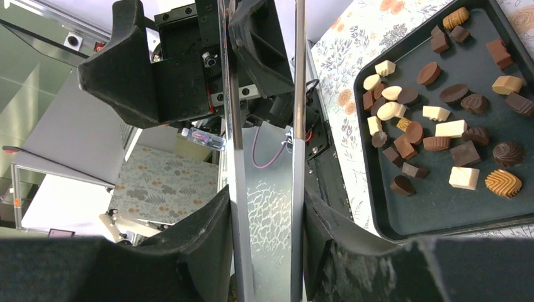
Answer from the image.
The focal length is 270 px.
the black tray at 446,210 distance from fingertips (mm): 319
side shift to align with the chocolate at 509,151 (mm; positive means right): +273
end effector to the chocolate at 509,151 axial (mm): 118
